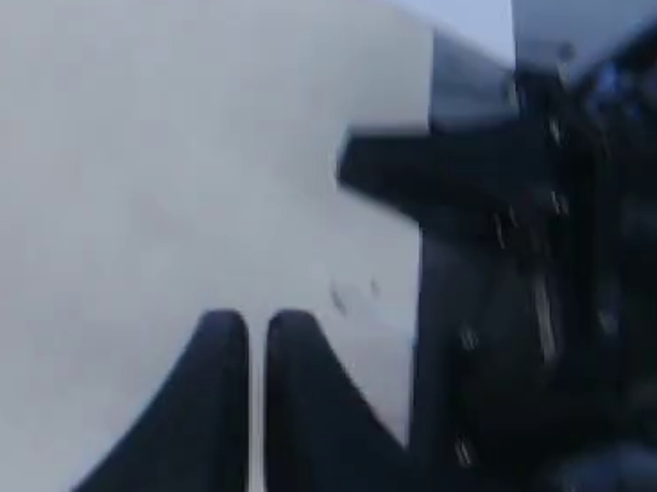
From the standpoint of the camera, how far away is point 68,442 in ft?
1.32

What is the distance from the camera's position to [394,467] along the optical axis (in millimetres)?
83

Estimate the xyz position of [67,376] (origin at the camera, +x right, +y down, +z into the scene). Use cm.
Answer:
(-12.3, 6.1, 41.8)

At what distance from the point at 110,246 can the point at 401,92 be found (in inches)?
11.88

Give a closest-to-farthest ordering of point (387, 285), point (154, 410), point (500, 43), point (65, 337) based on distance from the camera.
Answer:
1. point (154, 410)
2. point (65, 337)
3. point (387, 285)
4. point (500, 43)

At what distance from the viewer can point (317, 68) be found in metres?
0.65

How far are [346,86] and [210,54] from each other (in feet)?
0.37

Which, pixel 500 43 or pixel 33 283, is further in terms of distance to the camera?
pixel 500 43

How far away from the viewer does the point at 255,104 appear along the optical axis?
0.59 metres

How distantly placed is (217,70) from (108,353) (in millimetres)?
235

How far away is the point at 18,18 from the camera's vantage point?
1.730ft

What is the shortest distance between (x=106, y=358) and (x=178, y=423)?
0.36 meters

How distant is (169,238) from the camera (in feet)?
1.62

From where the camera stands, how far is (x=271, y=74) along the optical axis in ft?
2.03

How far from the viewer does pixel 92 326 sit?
17.31 inches

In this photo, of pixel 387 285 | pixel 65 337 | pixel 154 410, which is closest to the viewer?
pixel 154 410

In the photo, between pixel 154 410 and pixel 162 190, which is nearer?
pixel 154 410

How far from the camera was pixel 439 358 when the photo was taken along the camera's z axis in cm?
54.7

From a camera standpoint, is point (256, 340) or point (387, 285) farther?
point (387, 285)

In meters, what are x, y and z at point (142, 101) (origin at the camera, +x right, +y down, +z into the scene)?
(-0.117, -0.090, 0.540)

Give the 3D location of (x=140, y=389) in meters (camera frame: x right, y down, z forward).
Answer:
(-0.092, 0.069, 0.435)

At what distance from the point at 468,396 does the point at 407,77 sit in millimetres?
277
